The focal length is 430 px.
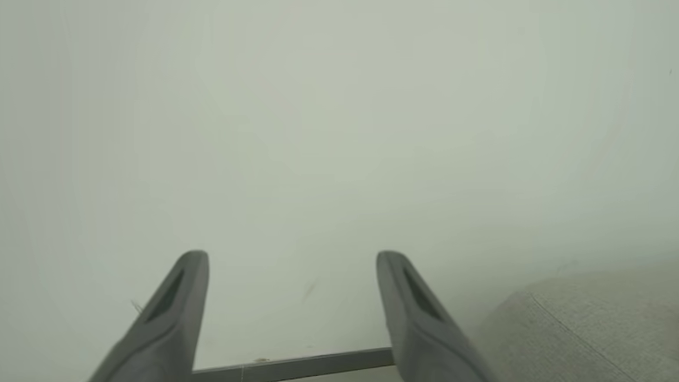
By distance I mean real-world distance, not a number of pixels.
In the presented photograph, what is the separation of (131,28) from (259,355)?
542 mm

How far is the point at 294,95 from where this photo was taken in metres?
0.577

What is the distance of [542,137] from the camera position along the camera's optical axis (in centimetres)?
75.5

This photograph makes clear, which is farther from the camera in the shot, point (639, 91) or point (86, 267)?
point (639, 91)

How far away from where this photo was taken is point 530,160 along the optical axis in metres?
0.767

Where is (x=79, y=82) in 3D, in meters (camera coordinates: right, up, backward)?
(-0.302, 0.128, -0.479)

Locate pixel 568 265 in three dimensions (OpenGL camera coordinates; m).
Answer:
(0.480, -0.159, -0.911)

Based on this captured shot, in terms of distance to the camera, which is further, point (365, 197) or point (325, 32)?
point (365, 197)

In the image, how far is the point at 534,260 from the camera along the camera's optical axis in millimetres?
877

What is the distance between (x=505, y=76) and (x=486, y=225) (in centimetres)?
26.3

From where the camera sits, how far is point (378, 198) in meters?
0.687

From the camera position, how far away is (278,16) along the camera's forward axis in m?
0.534

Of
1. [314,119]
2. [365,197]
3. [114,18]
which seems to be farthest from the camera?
[365,197]

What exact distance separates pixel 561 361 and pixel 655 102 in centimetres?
58.9

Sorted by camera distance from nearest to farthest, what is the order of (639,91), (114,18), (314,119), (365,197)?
(114,18) → (314,119) → (365,197) → (639,91)

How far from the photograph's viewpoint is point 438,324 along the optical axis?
0.256ft

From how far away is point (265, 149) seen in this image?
0.589 metres

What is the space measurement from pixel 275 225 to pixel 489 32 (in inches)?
16.36

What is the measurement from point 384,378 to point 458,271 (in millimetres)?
254

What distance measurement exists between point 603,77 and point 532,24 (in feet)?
0.605

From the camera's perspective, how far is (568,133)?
76.9cm

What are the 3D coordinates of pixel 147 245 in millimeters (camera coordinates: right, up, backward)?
(-270, -77, -573)

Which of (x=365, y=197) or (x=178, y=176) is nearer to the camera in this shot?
(x=178, y=176)
